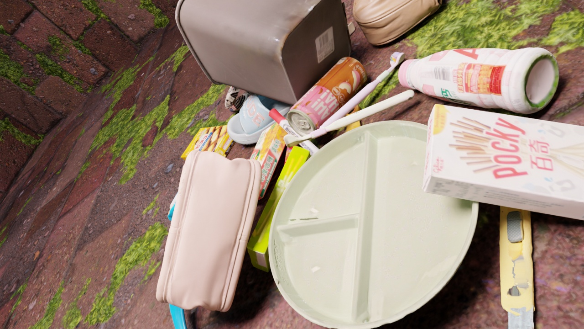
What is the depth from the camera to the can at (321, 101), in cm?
66.5
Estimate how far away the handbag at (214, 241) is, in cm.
58.7
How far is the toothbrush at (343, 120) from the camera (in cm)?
58.4
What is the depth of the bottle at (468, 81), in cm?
50.8
